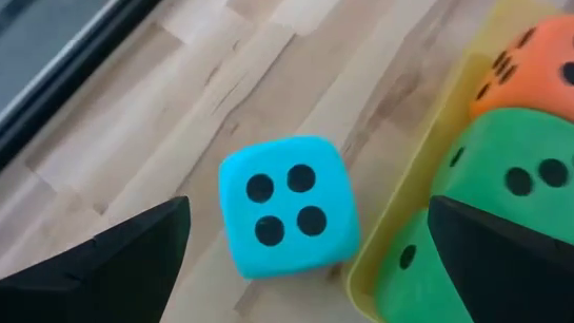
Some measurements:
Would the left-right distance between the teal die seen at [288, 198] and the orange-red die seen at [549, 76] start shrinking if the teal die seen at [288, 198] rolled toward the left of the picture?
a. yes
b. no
b. no
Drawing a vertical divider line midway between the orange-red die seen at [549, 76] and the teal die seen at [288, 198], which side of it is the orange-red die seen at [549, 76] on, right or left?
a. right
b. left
a. right
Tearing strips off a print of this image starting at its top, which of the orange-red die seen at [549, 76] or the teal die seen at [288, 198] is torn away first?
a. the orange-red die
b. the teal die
a. the orange-red die
